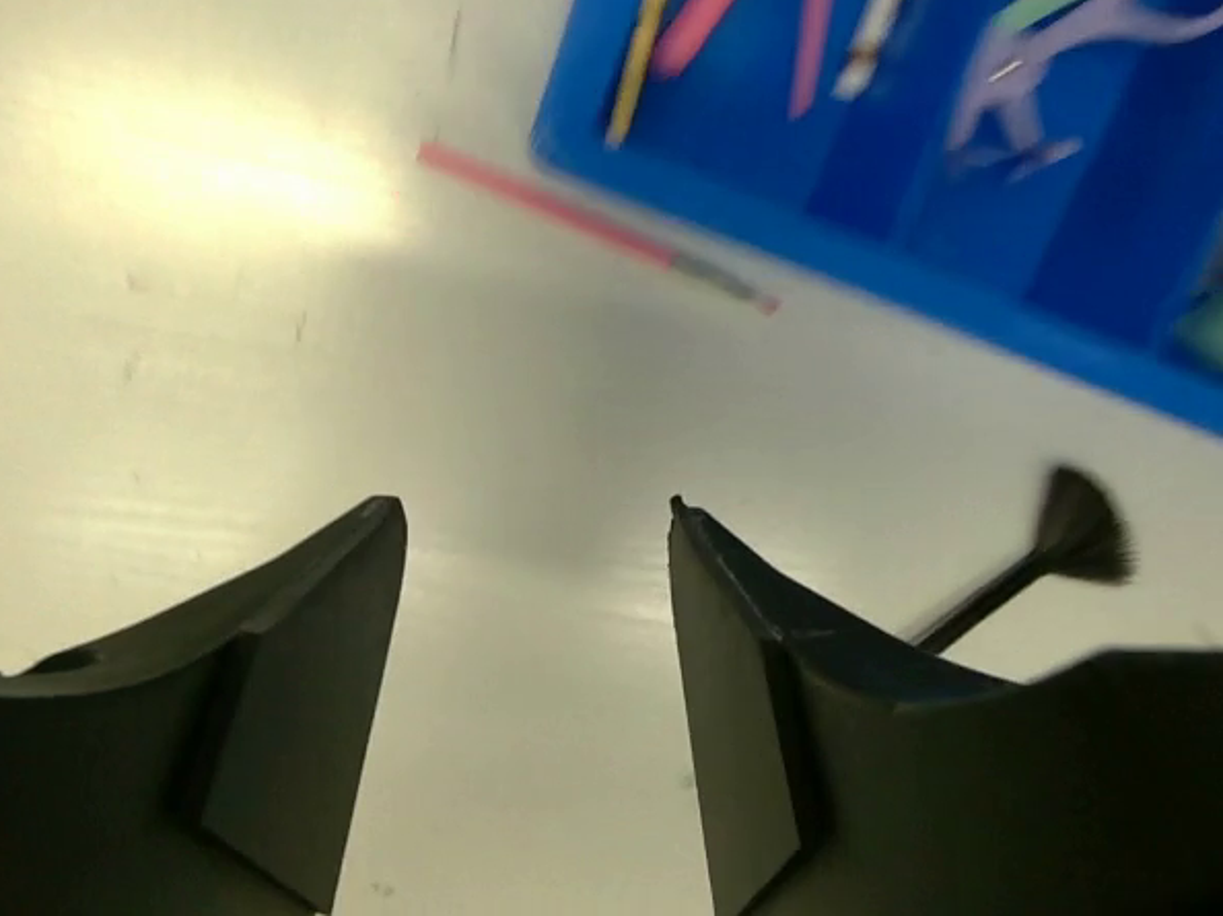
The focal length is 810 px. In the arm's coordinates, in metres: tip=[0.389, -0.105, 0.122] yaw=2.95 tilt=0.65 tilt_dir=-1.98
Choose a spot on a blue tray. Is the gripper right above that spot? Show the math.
Blue tray: pixel (1069, 266)
Spot straight below the gripper: (491, 399)
Offset right in the image: about 0.177 m
Offset up in the image: about 0.043 m
Image right, in the arm's axes = (cos(yaw), sin(yaw)) = (cos(2.95), sin(2.95)) = (-0.982, 0.190)
Image up, in the arm's axes = (-sin(yaw), cos(yaw)) = (-0.190, -0.982)
Move = offset right * image right + offset up * image up = 0.177 * (-0.982, 0.190) + 0.043 * (-0.190, -0.982) = (-0.182, -0.009) m
Goal = tip + move = (0.389, -0.105) + (-0.182, -0.009) = (0.207, -0.114) m
Length of the move = sqrt((-0.182)^2 + (-0.009)^2) = 0.182 m
Lined up (within 0.02 m)? 0.182 >= 0.02, so no
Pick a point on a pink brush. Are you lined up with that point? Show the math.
Pink brush: pixel (676, 52)
Spot straight below the gripper: (491, 399)
Offset right in the image: about 0.051 m
Offset up in the image: about 0.100 m
Image right, in the arm's axes = (cos(yaw), sin(yaw)) = (cos(2.95), sin(2.95)) = (-0.982, 0.190)
Image up, in the arm's axes = (-sin(yaw), cos(yaw)) = (-0.190, -0.982)
Move = offset right * image right + offset up * image up = 0.051 * (-0.982, 0.190) + 0.100 * (-0.190, -0.982) = (-0.069, -0.089) m
Goal = tip + move = (0.389, -0.105) + (-0.069, -0.089) = (0.320, -0.194) m
Length of the move = sqrt((-0.069)^2 + (-0.089)^2) = 0.113 m
Lined up (within 0.02 m)? 0.113 >= 0.02, so no
